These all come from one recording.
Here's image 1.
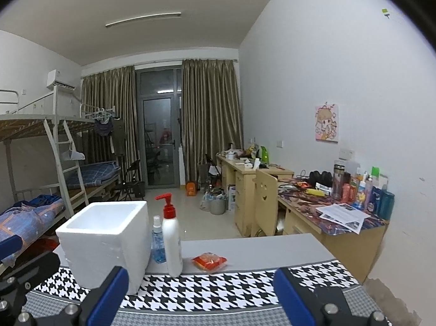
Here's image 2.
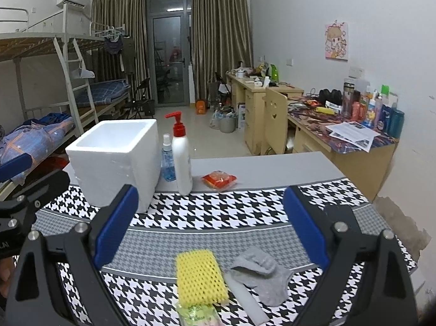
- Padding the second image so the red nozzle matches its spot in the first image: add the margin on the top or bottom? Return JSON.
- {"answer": "top"}
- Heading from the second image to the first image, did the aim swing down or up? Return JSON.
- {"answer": "up"}
